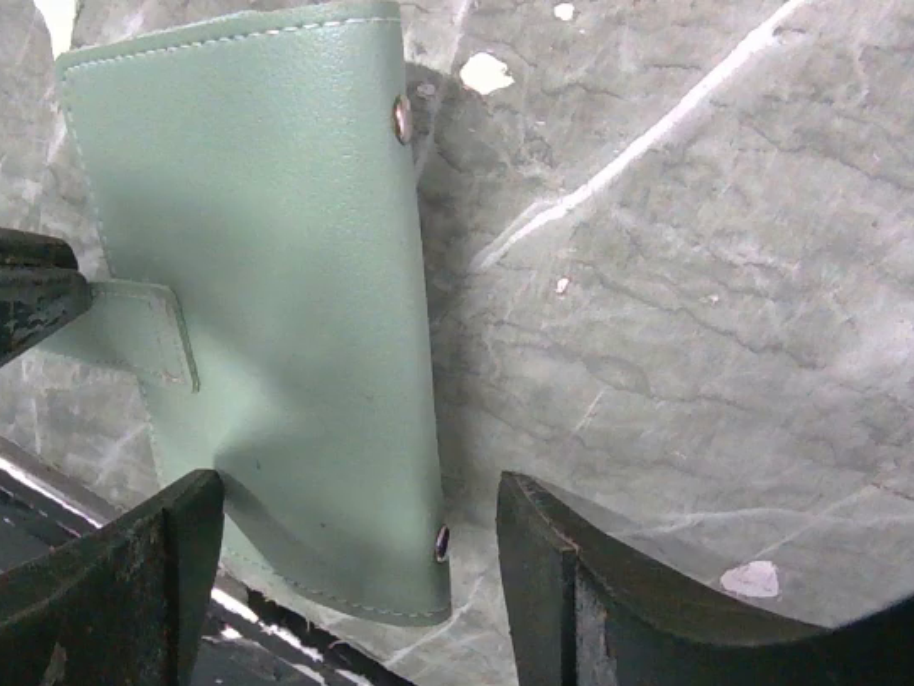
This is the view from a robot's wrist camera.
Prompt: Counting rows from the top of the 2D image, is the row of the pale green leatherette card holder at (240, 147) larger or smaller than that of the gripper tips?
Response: The row number is smaller for the pale green leatherette card holder at (240, 147).

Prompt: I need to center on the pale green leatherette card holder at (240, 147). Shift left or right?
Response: Left, no doubt.

